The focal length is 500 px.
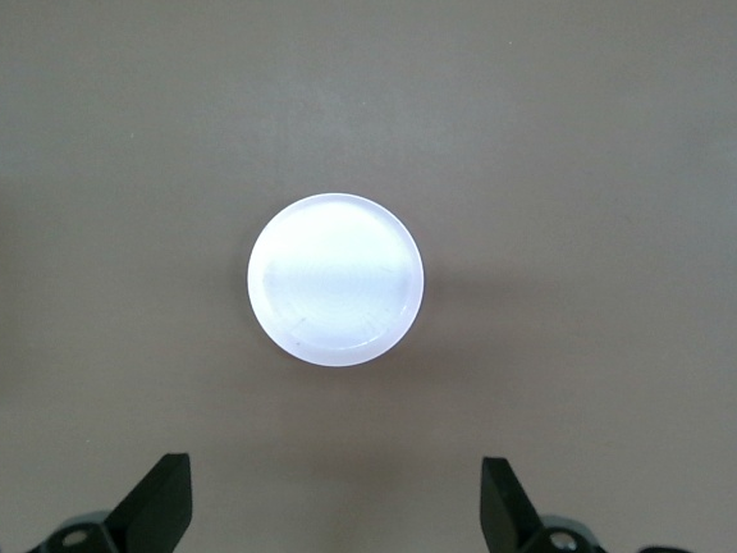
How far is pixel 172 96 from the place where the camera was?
50.7 centimetres

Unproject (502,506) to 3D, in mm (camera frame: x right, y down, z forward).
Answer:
(33, 57, 120)

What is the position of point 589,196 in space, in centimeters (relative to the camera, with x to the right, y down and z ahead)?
(23.5, -8.5, 52.5)

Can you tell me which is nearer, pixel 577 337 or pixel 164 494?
pixel 164 494

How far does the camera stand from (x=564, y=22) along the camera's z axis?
0.50m

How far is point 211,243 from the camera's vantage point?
20.88 inches

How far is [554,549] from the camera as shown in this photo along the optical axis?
10.0cm

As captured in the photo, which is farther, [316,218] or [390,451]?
[390,451]

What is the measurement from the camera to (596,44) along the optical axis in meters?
0.50

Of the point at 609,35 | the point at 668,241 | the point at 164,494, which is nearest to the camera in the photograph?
the point at 164,494

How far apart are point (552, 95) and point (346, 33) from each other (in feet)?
0.72

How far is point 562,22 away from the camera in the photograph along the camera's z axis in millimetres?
498

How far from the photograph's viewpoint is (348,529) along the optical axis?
1.906 ft

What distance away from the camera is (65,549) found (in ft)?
0.33

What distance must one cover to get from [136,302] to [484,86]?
434mm

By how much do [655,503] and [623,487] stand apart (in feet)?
0.15

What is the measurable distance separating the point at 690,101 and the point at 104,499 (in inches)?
30.93

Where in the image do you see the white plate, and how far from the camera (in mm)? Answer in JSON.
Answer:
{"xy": [335, 278], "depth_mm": 530}
